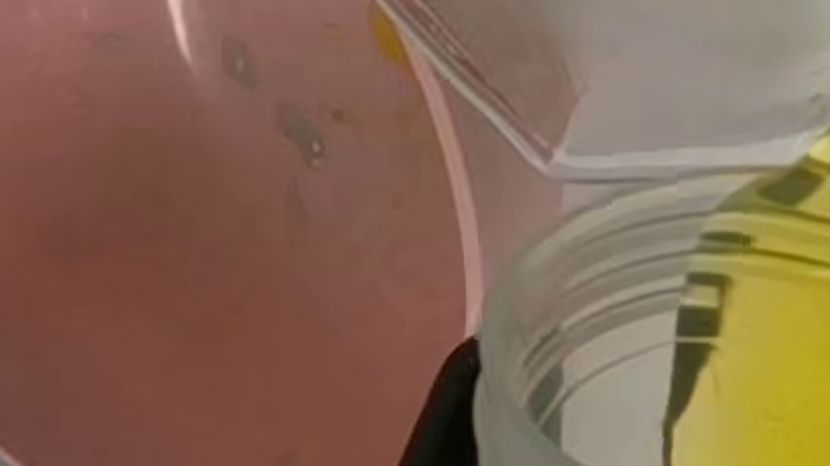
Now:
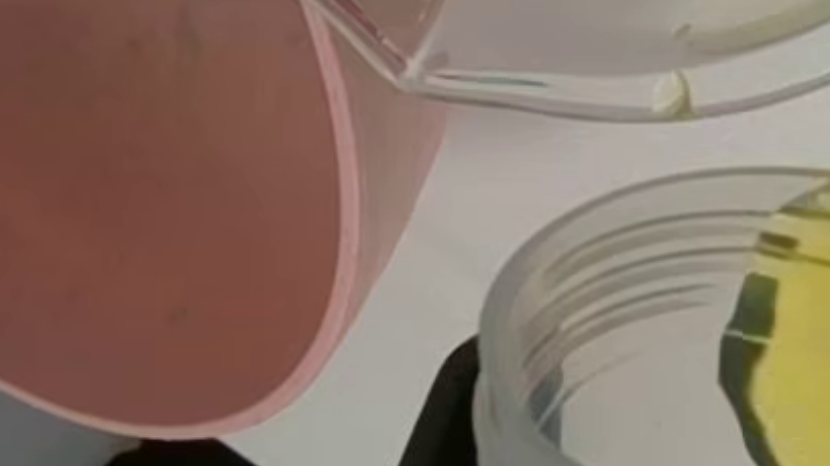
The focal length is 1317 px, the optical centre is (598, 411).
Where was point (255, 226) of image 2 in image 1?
[357, 376]
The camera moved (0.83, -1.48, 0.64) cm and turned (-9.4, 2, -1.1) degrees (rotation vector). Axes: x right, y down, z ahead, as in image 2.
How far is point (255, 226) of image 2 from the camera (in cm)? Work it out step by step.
In image 1: (357, 376)
Lens distortion: small
Without the rotation = (357, 376) rotated by (9.4, -2, 1.1) degrees = (307, 151)
Parallax in y = 151 − 226 = -75 px
Pixels from centre = 151 − 411 = -260 px
Depth = (focal length × move down − pixels from centre × move ahead) / parallax = (1317 × (-1.48) − (-260) × 0.64) / (-75) = (-1949.16 − (-166.4)) / (-75) = -1782.76 / (-75) = 23.8 cm
